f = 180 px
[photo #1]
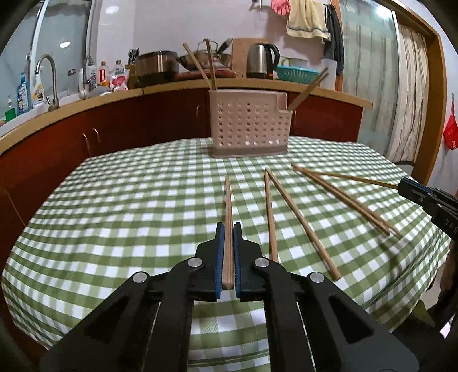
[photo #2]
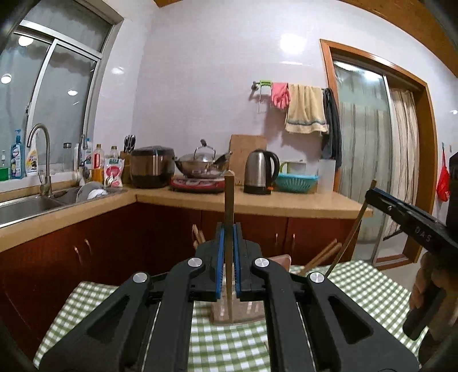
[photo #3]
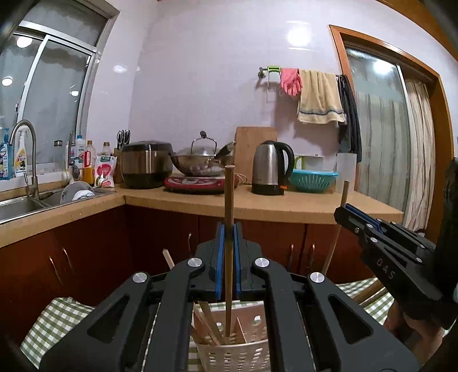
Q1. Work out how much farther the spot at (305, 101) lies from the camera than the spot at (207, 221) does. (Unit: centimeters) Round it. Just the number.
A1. 30

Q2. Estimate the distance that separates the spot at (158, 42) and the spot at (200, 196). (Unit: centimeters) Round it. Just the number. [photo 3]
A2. 152

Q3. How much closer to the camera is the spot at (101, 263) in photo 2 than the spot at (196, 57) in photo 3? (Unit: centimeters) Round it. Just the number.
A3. 54

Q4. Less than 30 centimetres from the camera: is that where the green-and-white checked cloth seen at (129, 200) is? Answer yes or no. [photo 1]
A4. yes

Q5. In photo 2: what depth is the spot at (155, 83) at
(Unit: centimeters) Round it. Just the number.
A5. 130

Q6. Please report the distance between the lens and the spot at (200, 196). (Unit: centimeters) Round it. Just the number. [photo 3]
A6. 68

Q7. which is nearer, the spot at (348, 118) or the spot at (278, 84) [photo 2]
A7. spot at (278, 84)

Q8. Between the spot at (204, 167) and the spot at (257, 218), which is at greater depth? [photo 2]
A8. spot at (204, 167)

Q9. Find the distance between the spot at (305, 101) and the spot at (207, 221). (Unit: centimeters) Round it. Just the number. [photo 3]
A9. 86

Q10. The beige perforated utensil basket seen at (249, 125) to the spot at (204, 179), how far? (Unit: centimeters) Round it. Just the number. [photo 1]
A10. 15

